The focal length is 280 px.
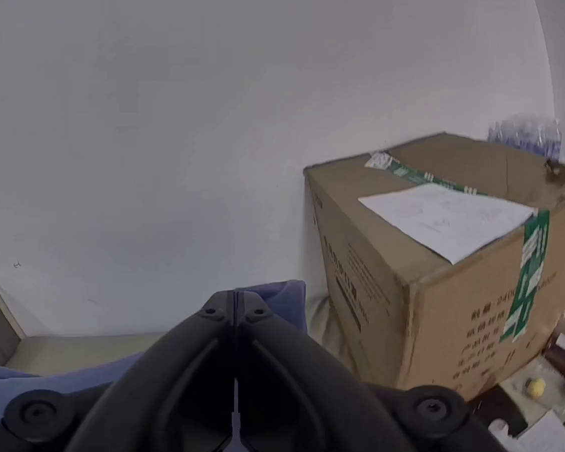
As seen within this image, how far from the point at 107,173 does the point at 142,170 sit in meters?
0.124

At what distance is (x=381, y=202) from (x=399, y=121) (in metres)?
0.471

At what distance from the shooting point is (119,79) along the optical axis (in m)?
0.673

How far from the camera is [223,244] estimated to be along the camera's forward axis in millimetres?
940

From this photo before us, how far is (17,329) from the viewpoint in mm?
957

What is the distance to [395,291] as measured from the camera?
378 mm

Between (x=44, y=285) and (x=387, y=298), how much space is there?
1.264m

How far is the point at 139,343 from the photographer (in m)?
0.965

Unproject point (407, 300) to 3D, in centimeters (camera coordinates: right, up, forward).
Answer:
(16.4, -10.1, 34.9)

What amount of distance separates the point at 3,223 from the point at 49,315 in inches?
18.73

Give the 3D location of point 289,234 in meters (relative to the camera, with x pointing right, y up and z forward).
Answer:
(0.024, -0.031, 0.961)

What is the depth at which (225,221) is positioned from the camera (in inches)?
35.74

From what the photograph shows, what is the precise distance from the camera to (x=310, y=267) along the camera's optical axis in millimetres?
1026

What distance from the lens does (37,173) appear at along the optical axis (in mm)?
735

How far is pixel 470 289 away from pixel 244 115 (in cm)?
70.9

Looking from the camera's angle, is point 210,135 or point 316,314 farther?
point 316,314

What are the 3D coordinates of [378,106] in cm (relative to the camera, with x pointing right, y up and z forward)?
(32.0, 36.7, 82.9)

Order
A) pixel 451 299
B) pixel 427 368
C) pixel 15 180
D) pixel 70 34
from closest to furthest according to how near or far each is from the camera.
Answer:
1. pixel 451 299
2. pixel 427 368
3. pixel 70 34
4. pixel 15 180

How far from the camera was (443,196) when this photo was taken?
0.492 meters

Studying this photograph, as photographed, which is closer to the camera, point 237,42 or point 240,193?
point 237,42

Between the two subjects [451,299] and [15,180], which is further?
[15,180]

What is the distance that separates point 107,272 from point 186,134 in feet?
1.994

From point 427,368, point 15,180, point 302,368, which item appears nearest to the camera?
point 302,368
